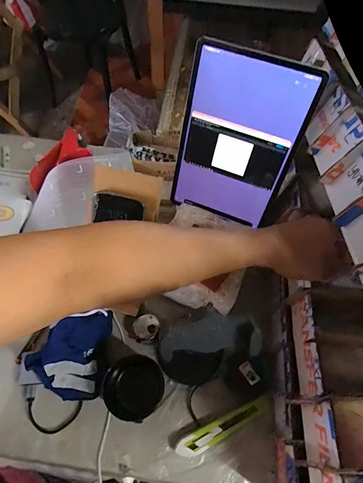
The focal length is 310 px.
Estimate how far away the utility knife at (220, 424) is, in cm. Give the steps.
Edge pixels: (174, 449), (269, 405)
Physical size across the line of sight: about 15.5 cm
Apparent size = sqrt((269 - 174)^2 + (449 - 405)^2) = 105 px
Distance = focal length * physical size / apparent size = 310 * 15.5 / 105 = 45.8 cm
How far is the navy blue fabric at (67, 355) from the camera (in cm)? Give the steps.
Edge pixels: (72, 315), (72, 401)
Physical size across the line of sight: about 13.3 cm
Apparent size = 401 - 315 = 86 px
Distance = focal length * physical size / apparent size = 310 * 13.3 / 86 = 47.9 cm
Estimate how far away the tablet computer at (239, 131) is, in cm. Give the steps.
Edge pixels: (264, 52), (217, 215)
Physical size across the line of sight: about 24.1 cm
Apparent size = sqrt((264 - 217)^2 + (215 - 52)^2) = 170 px
Distance = focal length * physical size / apparent size = 310 * 24.1 / 170 = 43.9 cm
